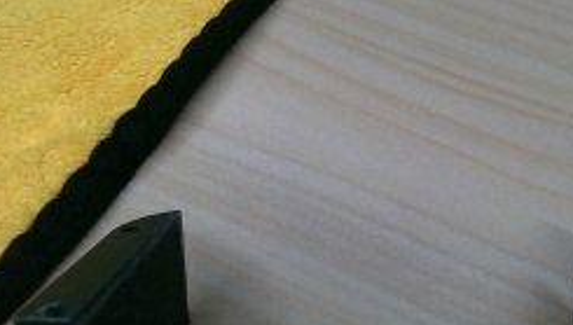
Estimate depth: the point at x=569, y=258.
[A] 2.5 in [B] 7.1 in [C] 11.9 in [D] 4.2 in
D
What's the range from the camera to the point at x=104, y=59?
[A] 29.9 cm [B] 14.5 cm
B
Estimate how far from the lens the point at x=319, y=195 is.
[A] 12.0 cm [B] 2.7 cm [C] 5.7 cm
A
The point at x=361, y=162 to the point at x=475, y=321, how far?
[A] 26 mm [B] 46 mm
B
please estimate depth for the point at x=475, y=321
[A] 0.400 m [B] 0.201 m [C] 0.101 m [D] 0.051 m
C
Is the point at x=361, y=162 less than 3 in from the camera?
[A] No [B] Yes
A
